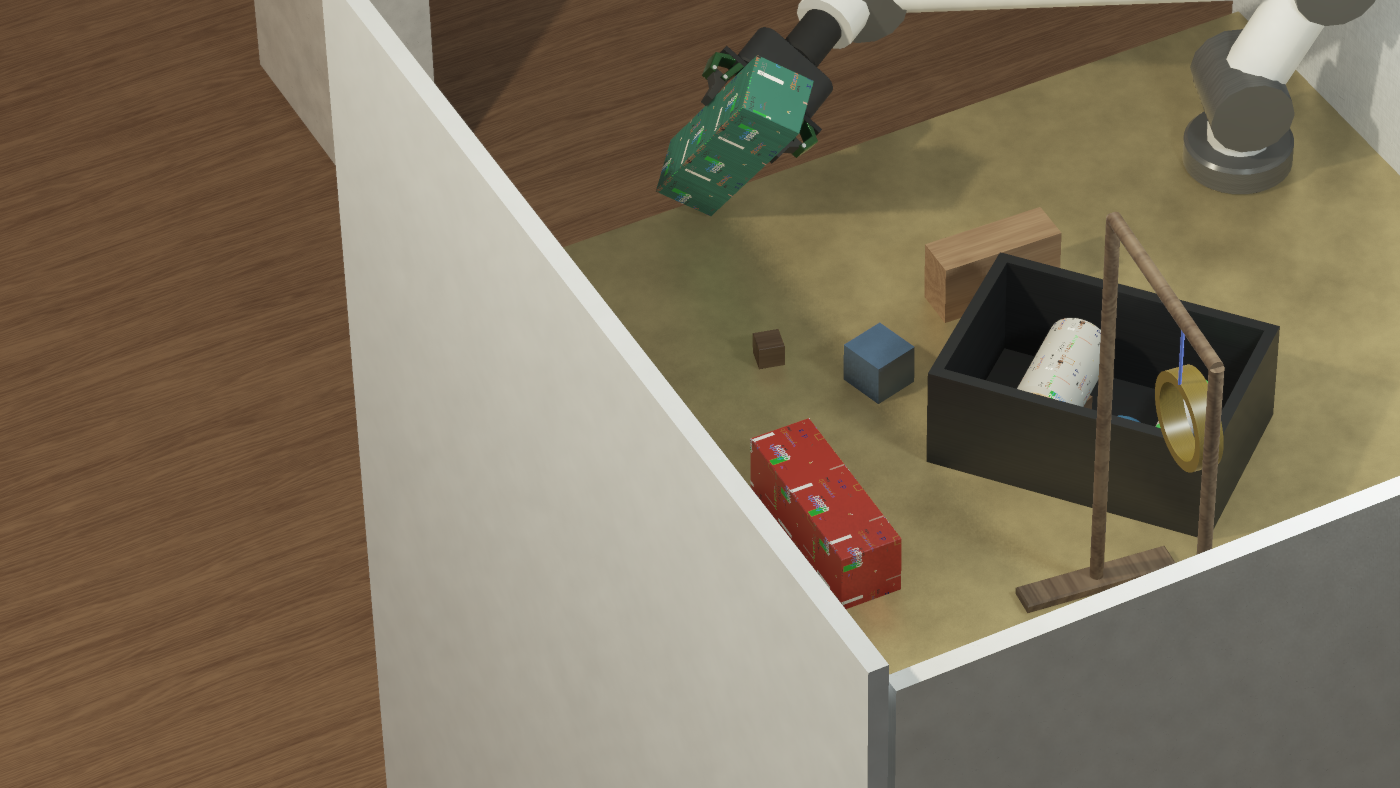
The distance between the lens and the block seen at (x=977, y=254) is 540 centimeters.
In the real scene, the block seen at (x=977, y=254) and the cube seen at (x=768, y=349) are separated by 24 centimeters, point to point.
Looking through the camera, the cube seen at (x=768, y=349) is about 537 centimeters away.
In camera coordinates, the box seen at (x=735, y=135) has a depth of 540 centimeters.
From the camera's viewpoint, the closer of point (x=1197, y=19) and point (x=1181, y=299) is point (x=1181, y=299).
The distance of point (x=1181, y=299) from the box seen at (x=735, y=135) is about 50 centimeters.
